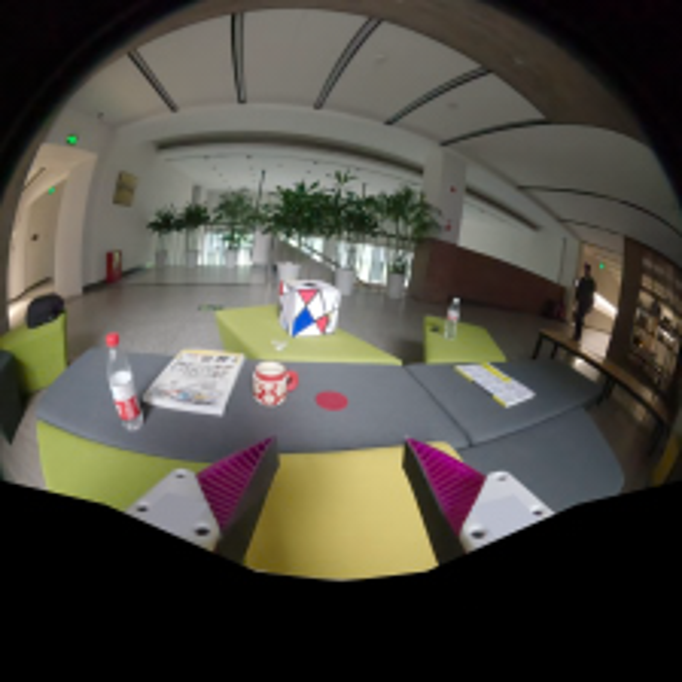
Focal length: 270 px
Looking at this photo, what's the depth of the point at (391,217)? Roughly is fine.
approx. 405 cm
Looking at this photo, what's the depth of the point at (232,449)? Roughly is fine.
approx. 48 cm
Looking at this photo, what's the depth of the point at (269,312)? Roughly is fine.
approx. 139 cm
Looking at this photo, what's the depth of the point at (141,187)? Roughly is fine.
approx. 381 cm
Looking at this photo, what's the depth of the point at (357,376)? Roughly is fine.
approx. 88 cm
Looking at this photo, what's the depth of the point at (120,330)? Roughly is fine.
approx. 179 cm
